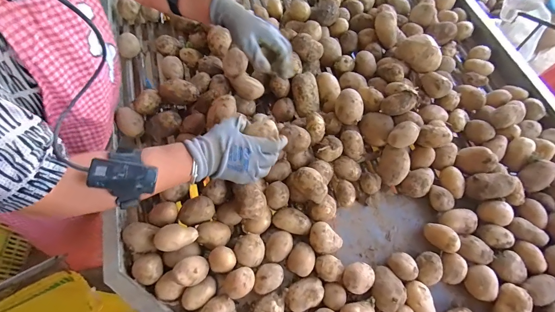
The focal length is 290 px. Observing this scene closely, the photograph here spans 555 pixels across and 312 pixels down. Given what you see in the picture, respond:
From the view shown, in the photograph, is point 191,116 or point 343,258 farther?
point 191,116

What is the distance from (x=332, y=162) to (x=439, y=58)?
346 mm

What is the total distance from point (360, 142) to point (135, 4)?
663mm

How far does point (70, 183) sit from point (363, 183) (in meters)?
0.489

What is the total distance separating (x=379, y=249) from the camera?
55.3 centimetres

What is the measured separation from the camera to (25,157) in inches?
11.59

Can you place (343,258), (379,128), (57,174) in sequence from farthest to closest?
(379,128), (343,258), (57,174)

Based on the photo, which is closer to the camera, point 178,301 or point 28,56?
point 28,56

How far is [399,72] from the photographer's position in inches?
24.92

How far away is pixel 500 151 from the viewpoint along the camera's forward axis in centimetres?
61.2

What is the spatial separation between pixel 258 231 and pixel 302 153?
176 millimetres

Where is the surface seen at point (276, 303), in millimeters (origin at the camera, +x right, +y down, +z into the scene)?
(-2, 244, 474)

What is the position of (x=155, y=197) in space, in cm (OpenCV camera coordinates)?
(-24.1, 8.2, 56.3)

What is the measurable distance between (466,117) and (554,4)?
75.11 inches

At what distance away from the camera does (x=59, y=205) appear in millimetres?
330

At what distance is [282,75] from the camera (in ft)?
1.772

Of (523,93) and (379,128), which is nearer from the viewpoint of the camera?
(379,128)

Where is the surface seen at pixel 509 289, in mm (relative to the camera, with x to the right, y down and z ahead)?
(401, 231, 494)

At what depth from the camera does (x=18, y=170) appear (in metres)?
0.291

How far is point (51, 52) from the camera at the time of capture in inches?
13.56

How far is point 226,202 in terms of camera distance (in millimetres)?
538

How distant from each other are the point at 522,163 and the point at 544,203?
8.7cm

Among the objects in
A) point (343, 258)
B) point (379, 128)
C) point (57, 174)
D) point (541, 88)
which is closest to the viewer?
point (57, 174)
